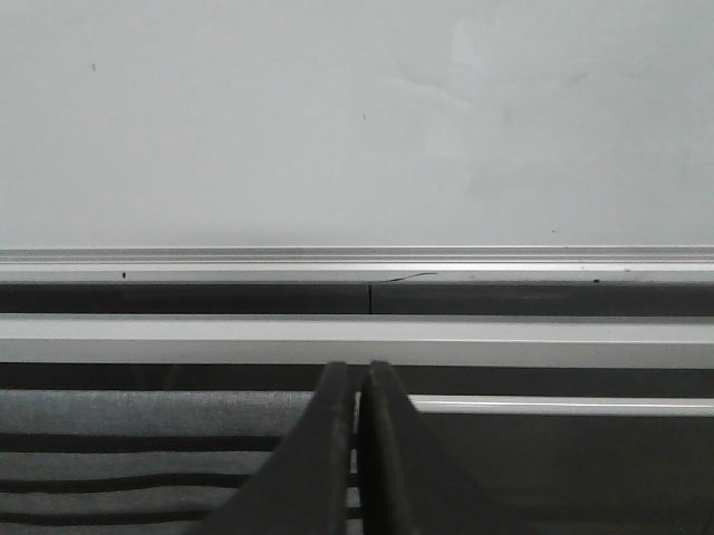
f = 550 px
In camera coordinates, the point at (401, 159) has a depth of 22.0 cm.
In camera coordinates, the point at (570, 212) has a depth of 23.3 cm.
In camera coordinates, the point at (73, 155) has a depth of 22.4 cm.
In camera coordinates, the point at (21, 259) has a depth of 25.8 cm.
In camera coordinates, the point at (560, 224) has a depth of 23.7 cm.
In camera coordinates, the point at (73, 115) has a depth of 21.4 cm.
